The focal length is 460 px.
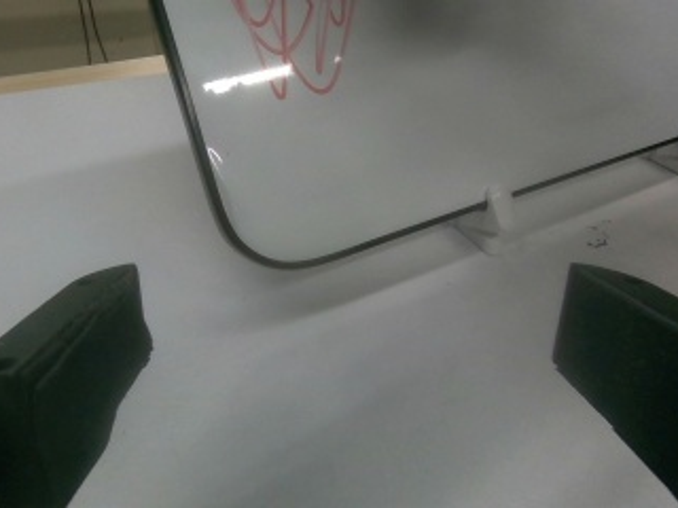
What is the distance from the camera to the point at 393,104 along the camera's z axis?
0.662ft

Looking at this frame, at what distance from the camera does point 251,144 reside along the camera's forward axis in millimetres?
174

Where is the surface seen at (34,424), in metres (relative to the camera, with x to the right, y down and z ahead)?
(-0.040, 0.023, 0.057)

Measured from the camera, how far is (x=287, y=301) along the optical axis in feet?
0.680

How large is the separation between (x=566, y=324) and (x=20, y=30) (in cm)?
158.6

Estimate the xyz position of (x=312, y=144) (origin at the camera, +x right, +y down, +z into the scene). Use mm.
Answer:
(-11, -44, 186)

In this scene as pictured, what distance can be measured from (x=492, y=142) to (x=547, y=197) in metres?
0.077

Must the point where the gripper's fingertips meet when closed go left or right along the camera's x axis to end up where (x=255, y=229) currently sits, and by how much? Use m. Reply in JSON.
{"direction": "left", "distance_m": 0.033}

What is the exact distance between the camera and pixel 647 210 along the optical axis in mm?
280

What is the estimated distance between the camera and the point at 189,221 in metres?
0.242

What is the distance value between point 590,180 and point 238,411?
0.255 meters

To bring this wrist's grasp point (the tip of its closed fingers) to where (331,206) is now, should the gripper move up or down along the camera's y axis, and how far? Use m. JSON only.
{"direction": "up", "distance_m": 0.027}

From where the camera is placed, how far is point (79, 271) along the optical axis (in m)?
0.210

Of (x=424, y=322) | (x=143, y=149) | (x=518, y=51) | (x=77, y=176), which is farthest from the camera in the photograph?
(x=143, y=149)

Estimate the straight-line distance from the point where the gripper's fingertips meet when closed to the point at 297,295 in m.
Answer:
0.099

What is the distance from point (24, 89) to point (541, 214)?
0.420 m

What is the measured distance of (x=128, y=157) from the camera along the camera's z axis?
282mm

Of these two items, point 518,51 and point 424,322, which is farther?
point 518,51

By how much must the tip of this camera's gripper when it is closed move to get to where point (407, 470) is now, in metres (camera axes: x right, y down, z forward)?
(0.022, 0.066, 0.043)

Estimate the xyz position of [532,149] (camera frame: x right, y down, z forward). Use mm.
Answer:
(97, -53, 239)

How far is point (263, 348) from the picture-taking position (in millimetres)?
188

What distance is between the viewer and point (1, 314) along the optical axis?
0.615 feet

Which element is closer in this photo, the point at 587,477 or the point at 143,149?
the point at 587,477

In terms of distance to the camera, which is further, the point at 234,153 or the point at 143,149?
the point at 143,149

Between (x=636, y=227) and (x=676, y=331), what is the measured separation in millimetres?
223

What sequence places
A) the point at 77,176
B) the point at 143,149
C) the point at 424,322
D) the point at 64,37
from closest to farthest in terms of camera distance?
the point at 424,322 < the point at 77,176 < the point at 143,149 < the point at 64,37
